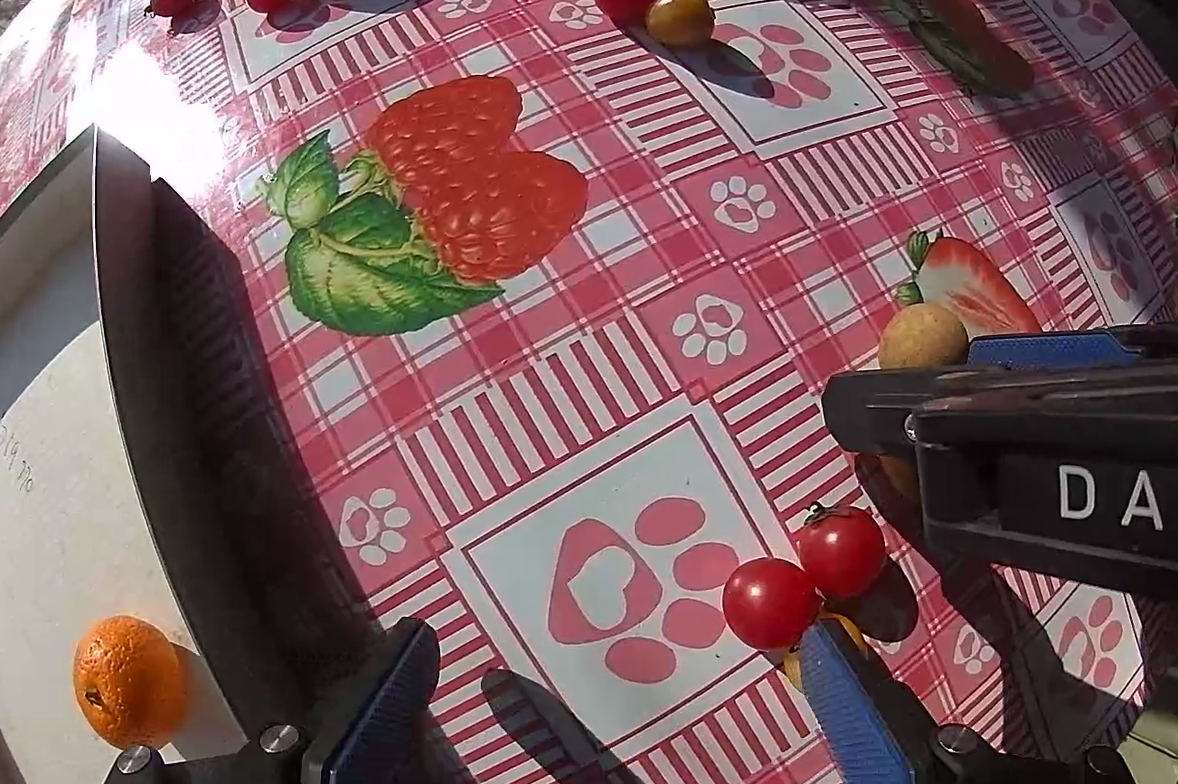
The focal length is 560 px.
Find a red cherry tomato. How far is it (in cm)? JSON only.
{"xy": [771, 602], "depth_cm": 11.9}
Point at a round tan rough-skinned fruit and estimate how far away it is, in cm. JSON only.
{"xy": [921, 337], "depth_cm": 12.3}
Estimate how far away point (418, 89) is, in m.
0.133
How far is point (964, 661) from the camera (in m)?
0.141
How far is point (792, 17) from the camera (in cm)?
14.8
